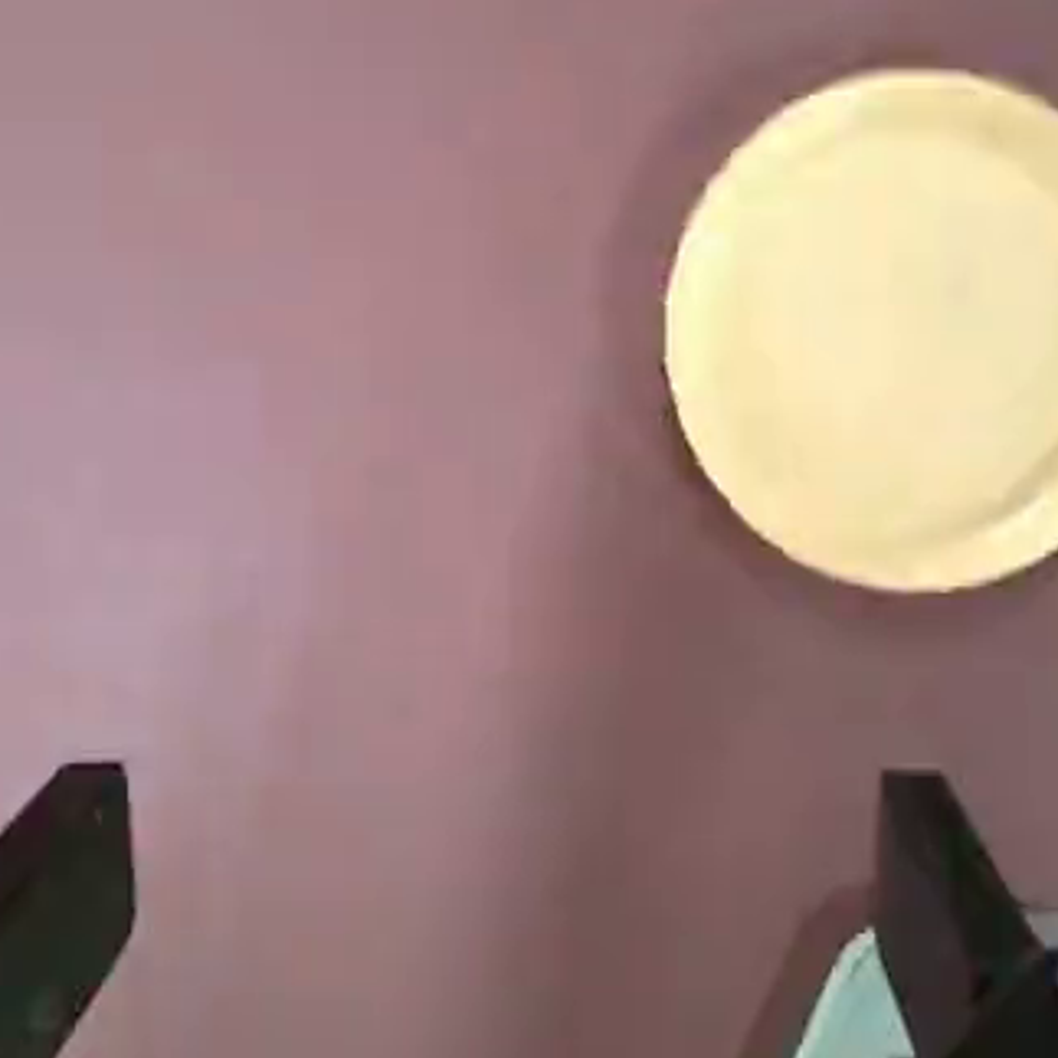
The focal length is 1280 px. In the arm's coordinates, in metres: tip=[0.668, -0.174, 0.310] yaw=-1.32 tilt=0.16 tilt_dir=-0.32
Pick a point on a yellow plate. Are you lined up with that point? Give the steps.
Yellow plate: at (918, 289)
Going straight down, the gripper lands at: (497, 519)
Error right in the image ~ 0.157 m
Error up in the image ~ 0.084 m
Image right, in the arm's axes = (cos(yaw), sin(yaw)) = (cos(-1.32), sin(-1.32)) = (0.248, -0.969)
Image up, in the arm's axes = (-sin(yaw), cos(yaw)) = (0.969, 0.248)
Move = error right * image right + error up * image up = 0.157 * (0.248, -0.969) + 0.084 * (0.969, 0.248) = (0.120, -0.131) m
Target = tip + move = (0.668, -0.174) + (0.120, -0.131) = (0.788, -0.305) m
Distance to move = sqrt(0.120**2 + (-0.131)**2) = 0.178 m
Lined up (within 0.02 m)? 0.178 >= 0.02, so no
